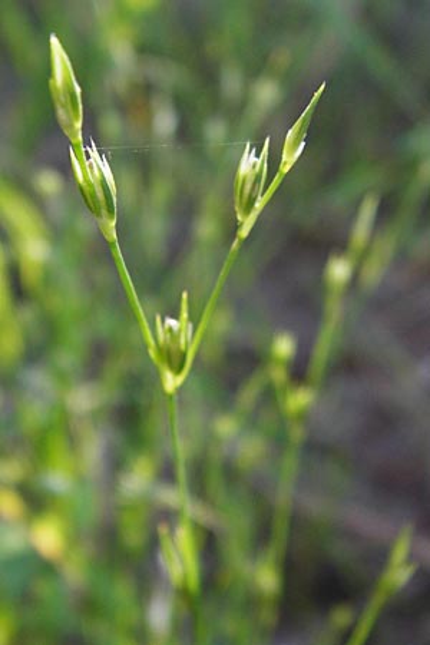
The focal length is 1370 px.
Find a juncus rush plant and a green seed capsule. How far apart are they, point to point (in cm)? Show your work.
Juncus rush plant: at (171, 333), depth ≈ 7.9 cm
Green seed capsule: at (65, 92), depth ≈ 7.1 cm
Offset across the image ≈ 1.4 cm
Depth offset = 7.9 - 7.1 = 0.8 cm
Distance = √(offset across the image² + depth offset²) = √(1.4² + 0.8²) = 1.6 cm
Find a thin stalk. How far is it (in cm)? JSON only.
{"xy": [187, 516], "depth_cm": 8.9}
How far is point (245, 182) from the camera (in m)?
0.076
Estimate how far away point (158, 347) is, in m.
0.080
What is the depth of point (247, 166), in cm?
7.6
